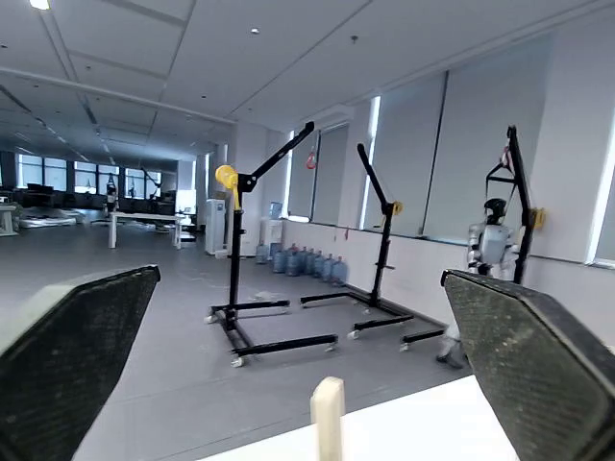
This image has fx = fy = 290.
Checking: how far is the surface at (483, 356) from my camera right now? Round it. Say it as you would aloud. Eight centimetres.
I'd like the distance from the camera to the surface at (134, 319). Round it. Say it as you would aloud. Nine centimetres.
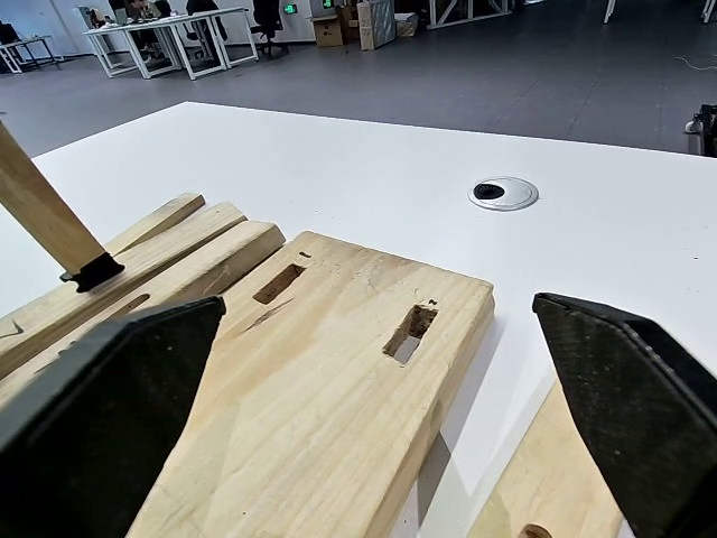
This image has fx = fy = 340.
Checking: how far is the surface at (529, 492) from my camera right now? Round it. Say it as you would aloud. Eleven centimetres.
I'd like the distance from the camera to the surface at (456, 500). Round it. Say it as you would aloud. Fourteen centimetres.
